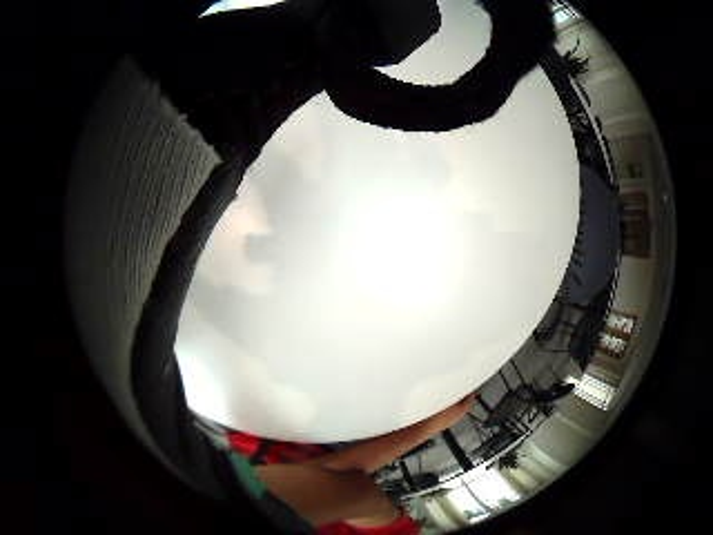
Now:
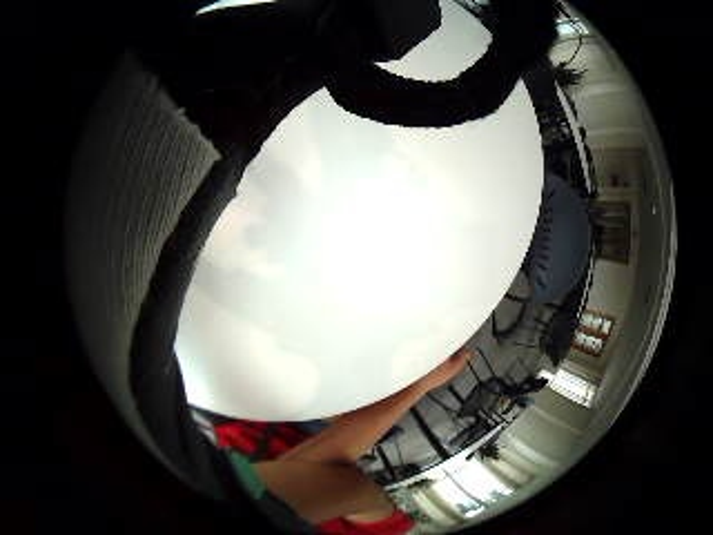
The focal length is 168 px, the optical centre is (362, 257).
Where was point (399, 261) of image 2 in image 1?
[488, 226]
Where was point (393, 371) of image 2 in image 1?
[468, 373]
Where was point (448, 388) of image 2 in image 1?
[477, 398]
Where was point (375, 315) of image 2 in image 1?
[463, 297]
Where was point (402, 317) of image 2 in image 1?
[489, 300]
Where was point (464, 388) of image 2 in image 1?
[493, 398]
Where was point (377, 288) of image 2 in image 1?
[467, 260]
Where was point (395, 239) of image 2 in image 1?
[482, 198]
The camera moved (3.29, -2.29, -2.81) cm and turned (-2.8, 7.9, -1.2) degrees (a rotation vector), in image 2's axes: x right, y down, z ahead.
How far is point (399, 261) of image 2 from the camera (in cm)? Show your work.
Same point in image 1: (488, 226)
Lens distortion: too large to triangulate
Depth by eye ≈ 11.4 cm
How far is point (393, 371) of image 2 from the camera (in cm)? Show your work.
Same point in image 1: (468, 373)
Lens distortion: too large to triangulate
Depth by eye ≈ 13.3 cm
